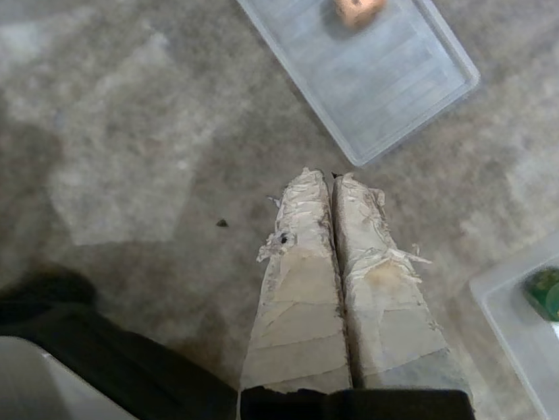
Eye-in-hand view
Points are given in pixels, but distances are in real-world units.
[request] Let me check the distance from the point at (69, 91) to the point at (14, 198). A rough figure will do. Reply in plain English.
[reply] I'd say 161 millimetres.
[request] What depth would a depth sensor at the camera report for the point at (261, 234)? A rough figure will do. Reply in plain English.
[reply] About 531 millimetres.
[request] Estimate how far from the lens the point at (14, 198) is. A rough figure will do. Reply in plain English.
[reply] I'd estimate 566 millimetres.
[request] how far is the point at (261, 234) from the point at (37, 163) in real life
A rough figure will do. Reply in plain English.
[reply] Just about 308 millimetres.
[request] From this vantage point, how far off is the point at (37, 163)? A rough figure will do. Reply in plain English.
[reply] 558 millimetres.
